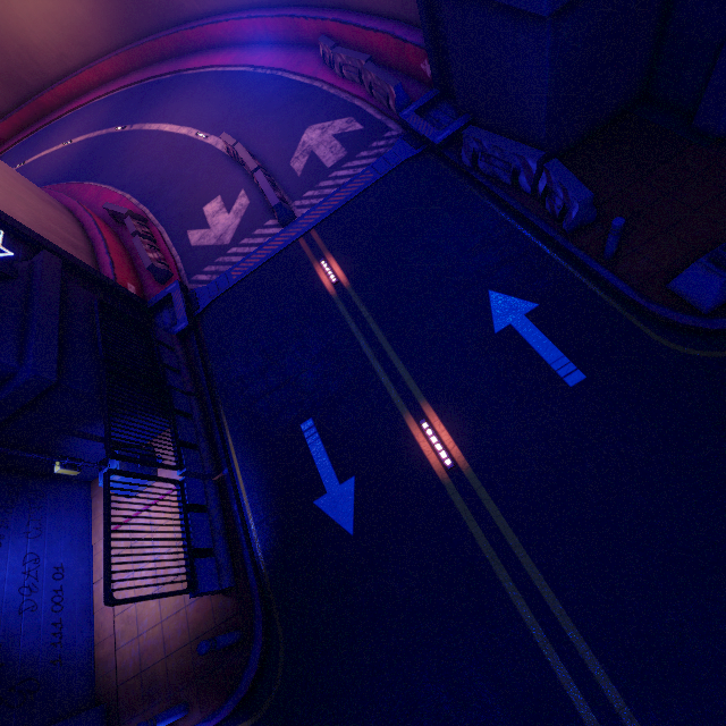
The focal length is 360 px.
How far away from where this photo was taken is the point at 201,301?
12812mm

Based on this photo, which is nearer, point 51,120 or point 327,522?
point 327,522

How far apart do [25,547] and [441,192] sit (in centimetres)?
1421

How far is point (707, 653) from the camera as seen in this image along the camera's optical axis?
203 inches

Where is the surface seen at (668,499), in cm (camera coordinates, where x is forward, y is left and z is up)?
(600, -506, -226)

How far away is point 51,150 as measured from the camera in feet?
91.5

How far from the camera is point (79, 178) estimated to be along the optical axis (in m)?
22.9

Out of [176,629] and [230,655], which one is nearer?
[230,655]

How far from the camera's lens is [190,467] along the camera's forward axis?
8727mm

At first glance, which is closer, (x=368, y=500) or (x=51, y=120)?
(x=368, y=500)

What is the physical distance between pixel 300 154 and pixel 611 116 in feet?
34.4

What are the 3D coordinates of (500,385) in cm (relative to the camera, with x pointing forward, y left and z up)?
(780, -296, -48)

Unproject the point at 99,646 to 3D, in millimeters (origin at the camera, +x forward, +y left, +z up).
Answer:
(8680, 6306, -6767)

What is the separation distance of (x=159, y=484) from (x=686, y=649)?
1137 cm

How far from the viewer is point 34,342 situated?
7.77 meters

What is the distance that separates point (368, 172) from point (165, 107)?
18512 mm

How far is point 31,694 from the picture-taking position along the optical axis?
734 centimetres

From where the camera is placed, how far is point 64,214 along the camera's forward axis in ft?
50.0

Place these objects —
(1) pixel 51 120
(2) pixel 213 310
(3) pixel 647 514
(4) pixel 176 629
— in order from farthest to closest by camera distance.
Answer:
(1) pixel 51 120, (2) pixel 213 310, (4) pixel 176 629, (3) pixel 647 514

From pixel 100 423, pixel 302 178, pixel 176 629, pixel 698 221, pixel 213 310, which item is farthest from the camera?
pixel 302 178

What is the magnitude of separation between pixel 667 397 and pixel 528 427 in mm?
2413

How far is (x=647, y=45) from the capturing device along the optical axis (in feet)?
26.5

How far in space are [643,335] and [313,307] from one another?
7.96 meters
